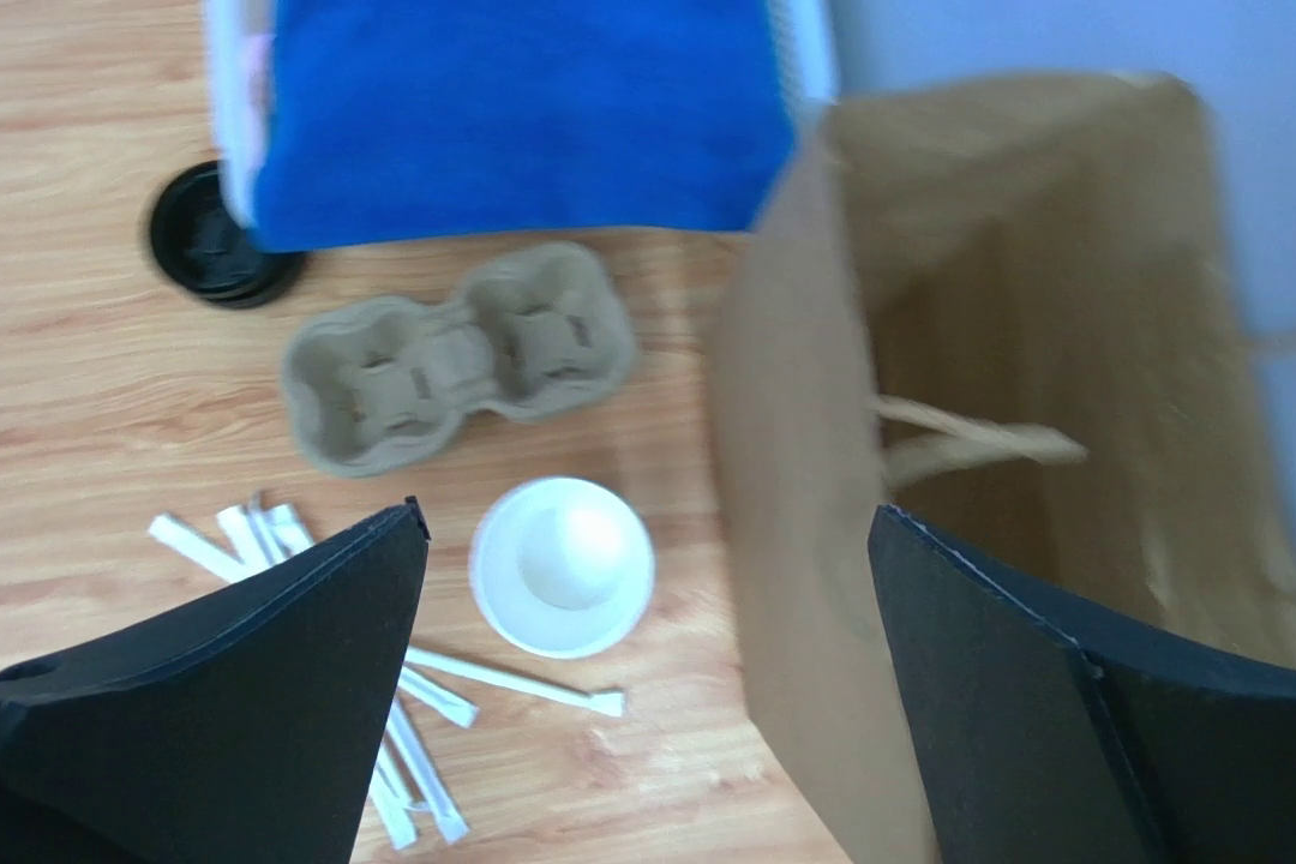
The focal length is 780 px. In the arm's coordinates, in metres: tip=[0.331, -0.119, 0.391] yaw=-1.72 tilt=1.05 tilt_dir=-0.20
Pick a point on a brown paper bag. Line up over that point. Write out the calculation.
Brown paper bag: at (987, 280)
Going straight down, the gripper lands at: (607, 545)
Gap right in the image ≈ 0.179 m
Gap up in the image ≈ 0.124 m
Image right, in the arm's axes = (cos(yaw), sin(yaw)) = (cos(-1.72), sin(-1.72)) = (-0.149, -0.989)
Image up, in the arm's axes = (-sin(yaw), cos(yaw)) = (0.989, -0.149)
Move = gap right × image right + gap up × image up = 0.179 × (-0.149, -0.989) + 0.124 × (0.989, -0.149) = (0.096, -0.196) m
Target = tip + move = (0.331, -0.119) + (0.096, -0.196) = (0.427, -0.315) m
Distance to move = √(0.096² + (-0.196)²) = 0.218 m
Lined up before moving (within 0.02 m)? 0.218 ≥ 0.02, so no
